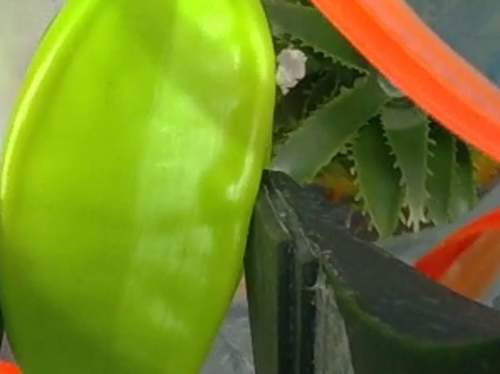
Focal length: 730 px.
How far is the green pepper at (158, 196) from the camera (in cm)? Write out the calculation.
Physical size ~ 4.4 cm
Endpoints: (0, 160), (248, 218)
Size in pixels = sqrt((248 - 0)**2 + (218 - 160)**2) = 255 px
Depth = focal length * physical size / size in pixels = 730 * 4.4 / 255 = 12.6 cm
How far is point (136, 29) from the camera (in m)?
0.127
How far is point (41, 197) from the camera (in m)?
0.120
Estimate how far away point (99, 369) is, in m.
0.128
